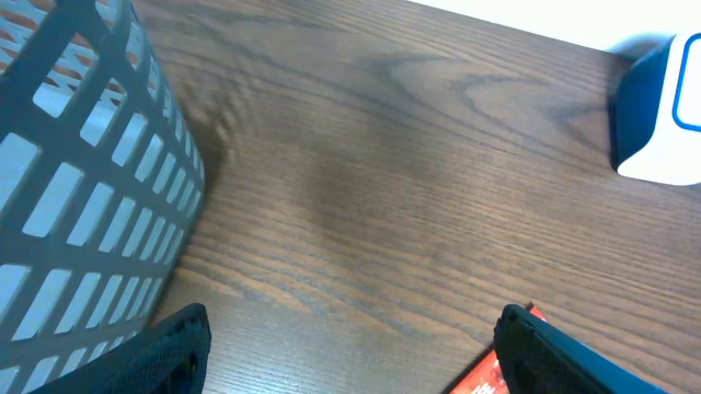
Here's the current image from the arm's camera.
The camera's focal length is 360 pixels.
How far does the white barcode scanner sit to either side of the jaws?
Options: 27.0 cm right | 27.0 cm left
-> 27.0 cm right
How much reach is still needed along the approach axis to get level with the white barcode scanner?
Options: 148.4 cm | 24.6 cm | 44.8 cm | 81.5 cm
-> 24.6 cm
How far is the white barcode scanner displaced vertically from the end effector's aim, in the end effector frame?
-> 0.9 cm up.
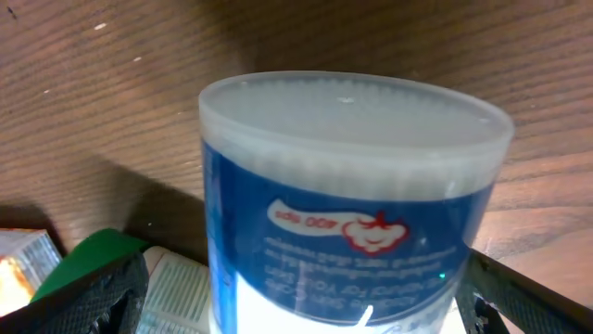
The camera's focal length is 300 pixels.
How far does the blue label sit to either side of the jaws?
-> 1.1 cm right.
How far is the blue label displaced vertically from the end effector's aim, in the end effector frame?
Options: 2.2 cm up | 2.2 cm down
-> 2.2 cm up
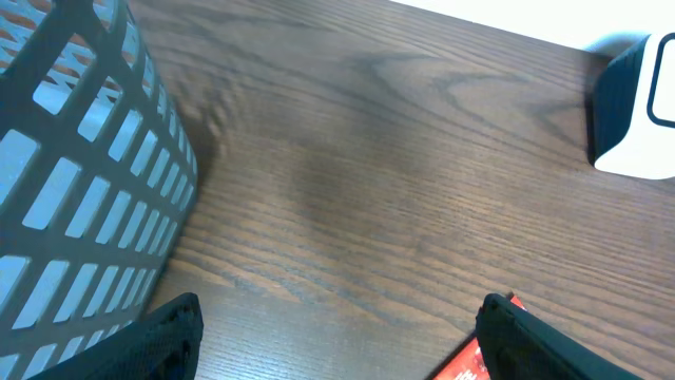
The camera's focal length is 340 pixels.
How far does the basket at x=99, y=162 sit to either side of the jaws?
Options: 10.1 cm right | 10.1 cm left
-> 10.1 cm left
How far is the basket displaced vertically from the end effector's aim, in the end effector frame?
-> 2.0 cm up.
